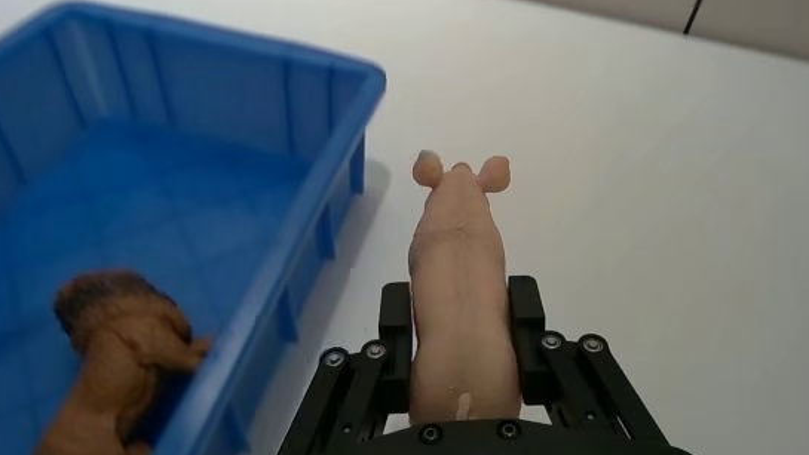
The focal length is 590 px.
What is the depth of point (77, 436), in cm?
18.5
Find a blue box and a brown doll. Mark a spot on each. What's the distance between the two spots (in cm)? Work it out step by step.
Blue box: at (183, 153), depth ≈ 32.5 cm
Brown doll: at (463, 365), depth ≈ 14.5 cm
Offset across the image ≈ 15.9 cm
Depth offset = 32.5 − 14.5 = 18.0 cm
Distance = √(offset across the image² + depth offset²) = √(15.9² + 18.0²) = 24.0 cm
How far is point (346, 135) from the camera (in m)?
0.252
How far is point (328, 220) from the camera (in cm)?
26.1
